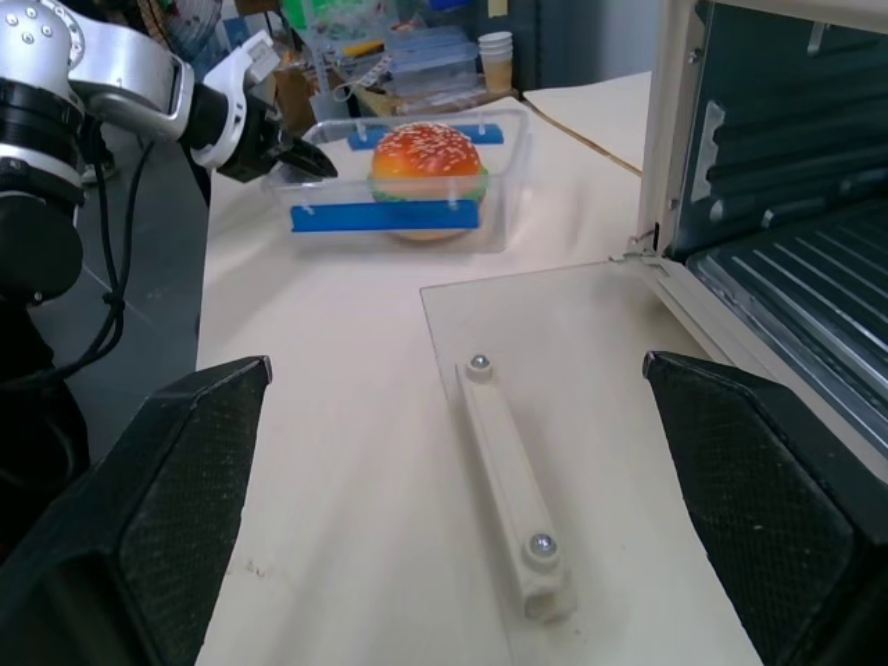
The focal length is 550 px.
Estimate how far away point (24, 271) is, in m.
0.309
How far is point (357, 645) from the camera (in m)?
0.209
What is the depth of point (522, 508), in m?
0.219
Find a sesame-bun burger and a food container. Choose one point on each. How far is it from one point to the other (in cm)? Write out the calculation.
Sesame-bun burger: pixel (418, 151), depth: about 42.5 cm
Food container: pixel (335, 214), depth: about 41.6 cm
Gap in the image plane: about 8.0 cm
Depth gap = 42.5 - 41.6 = 0.9 cm
Total distance = sqrt(gap in the image plane^2 + depth gap^2) = sqrt(8.0^2 + 0.9^2) = 8.1 cm
